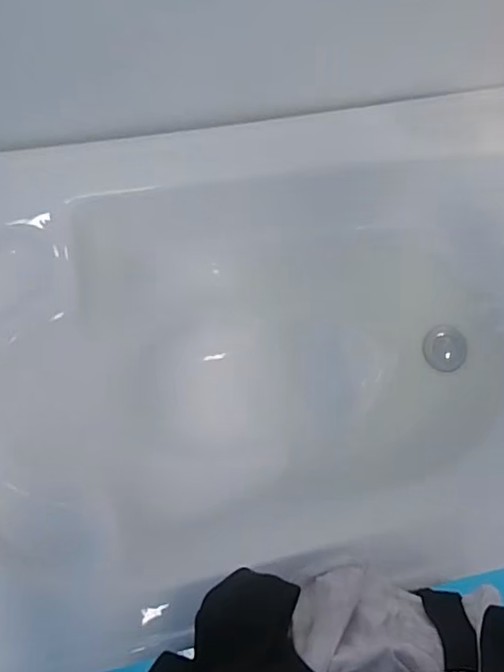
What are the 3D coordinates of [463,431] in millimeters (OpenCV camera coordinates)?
(339, 154, 850)

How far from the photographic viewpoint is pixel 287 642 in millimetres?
412

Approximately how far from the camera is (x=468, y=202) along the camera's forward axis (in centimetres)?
82.6

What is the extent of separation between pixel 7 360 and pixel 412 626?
1.607 feet

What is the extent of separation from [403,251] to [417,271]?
37mm

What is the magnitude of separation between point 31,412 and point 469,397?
0.609 meters

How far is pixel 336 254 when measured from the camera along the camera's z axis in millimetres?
843

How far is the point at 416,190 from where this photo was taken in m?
0.857

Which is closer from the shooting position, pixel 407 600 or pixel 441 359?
pixel 407 600

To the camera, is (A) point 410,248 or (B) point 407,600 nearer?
(B) point 407,600

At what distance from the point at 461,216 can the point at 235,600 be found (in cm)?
62.9

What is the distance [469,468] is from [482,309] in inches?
9.72

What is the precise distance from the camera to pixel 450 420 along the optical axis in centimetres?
85.3

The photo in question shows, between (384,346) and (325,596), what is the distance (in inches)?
18.87

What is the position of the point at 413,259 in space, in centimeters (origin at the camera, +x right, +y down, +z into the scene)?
(25.2, -10.7, 85.2)

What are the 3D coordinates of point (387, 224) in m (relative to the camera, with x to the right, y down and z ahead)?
(0.212, -0.158, 0.859)

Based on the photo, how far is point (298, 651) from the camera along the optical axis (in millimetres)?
406

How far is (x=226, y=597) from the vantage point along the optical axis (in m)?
0.482

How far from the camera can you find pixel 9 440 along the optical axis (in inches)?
24.67

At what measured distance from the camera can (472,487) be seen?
2.753 ft
